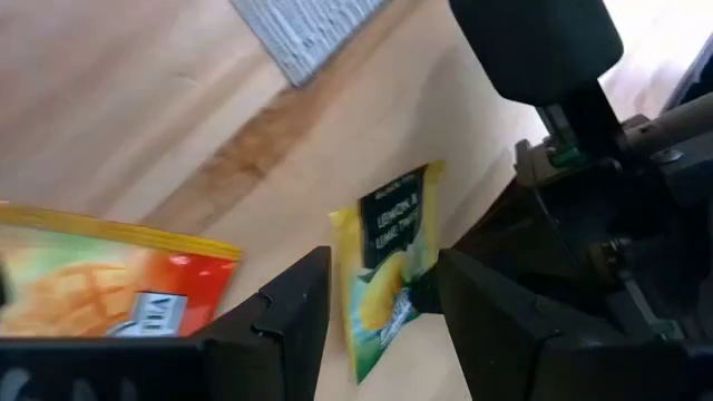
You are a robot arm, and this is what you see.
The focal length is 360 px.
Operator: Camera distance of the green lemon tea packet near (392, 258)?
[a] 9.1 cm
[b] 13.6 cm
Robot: b
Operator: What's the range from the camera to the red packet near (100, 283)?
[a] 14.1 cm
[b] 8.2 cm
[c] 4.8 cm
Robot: b
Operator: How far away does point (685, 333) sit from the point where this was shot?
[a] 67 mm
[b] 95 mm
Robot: b
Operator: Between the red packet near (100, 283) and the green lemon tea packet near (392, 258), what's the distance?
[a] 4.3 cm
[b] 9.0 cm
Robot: b
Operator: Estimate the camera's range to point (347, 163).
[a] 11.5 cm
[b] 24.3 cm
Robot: a
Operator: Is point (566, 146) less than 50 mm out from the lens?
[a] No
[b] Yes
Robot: a
